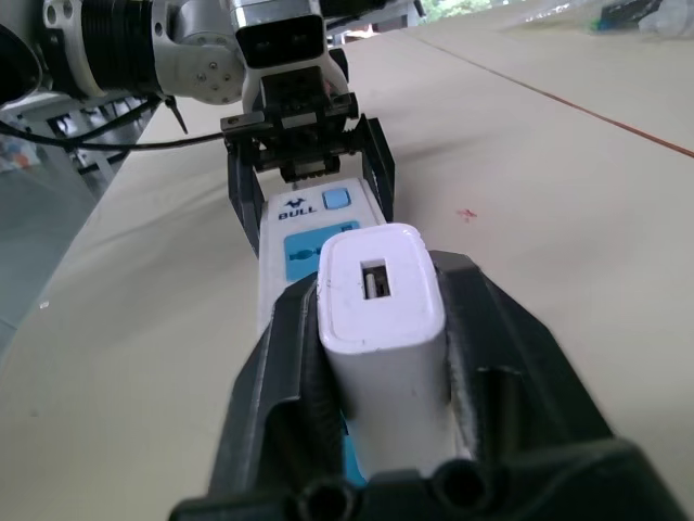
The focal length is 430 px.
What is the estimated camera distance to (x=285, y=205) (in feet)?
0.686

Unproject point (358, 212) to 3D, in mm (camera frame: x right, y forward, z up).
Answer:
(8, 190, 21)

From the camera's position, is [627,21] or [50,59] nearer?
[50,59]

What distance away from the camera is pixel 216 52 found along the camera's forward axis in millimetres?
255

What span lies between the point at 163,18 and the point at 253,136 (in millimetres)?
102

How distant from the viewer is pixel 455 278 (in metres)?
0.079

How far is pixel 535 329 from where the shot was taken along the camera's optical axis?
65 millimetres

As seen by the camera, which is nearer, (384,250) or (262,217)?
(384,250)

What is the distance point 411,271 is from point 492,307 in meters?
0.016

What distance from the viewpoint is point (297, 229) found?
187 mm

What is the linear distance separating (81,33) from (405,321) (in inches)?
10.77

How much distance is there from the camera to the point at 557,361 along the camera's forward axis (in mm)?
62

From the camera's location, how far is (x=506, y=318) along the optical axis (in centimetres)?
6.8

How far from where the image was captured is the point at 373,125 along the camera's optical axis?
0.742 feet

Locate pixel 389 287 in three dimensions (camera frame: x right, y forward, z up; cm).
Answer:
(0.9, 7.8, -0.5)

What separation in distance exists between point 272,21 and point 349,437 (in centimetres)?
18.4

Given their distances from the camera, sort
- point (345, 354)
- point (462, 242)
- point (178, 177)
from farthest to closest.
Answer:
point (178, 177)
point (462, 242)
point (345, 354)

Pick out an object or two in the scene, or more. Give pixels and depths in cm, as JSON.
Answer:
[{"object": "white charger", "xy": [378, 292], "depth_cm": 8.1}]
